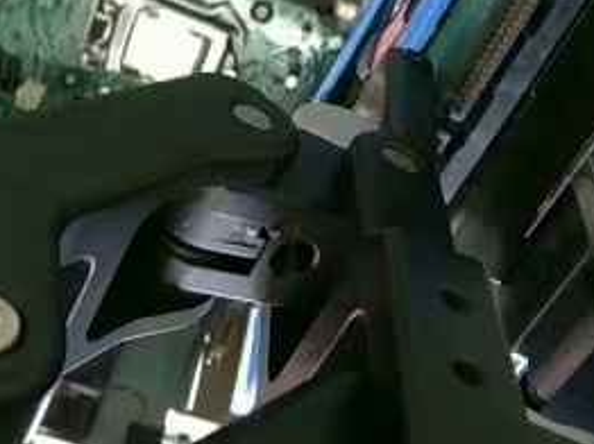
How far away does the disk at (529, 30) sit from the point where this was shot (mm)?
129 millimetres
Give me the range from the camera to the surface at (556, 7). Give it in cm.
12.6 centimetres
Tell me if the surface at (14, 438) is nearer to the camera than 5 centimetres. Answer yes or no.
no
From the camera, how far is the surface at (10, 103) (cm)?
48.2 centimetres
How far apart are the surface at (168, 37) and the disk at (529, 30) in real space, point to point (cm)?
33.7 centimetres
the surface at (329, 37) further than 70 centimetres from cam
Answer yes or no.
no
